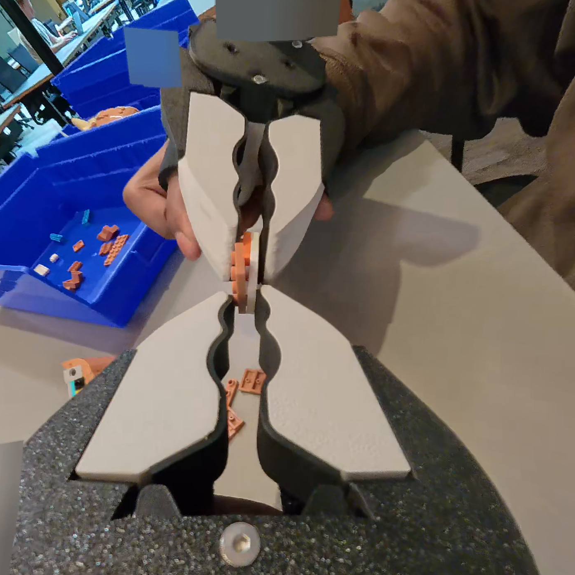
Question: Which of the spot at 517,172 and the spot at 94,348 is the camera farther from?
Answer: spot at 517,172

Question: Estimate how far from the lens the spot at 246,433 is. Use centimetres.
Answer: 20.1

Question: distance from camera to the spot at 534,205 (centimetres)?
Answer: 30.3

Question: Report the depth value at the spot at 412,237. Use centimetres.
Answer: 26.2

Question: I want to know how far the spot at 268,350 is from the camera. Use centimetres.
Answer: 9.8

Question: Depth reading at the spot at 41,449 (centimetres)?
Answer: 5.9

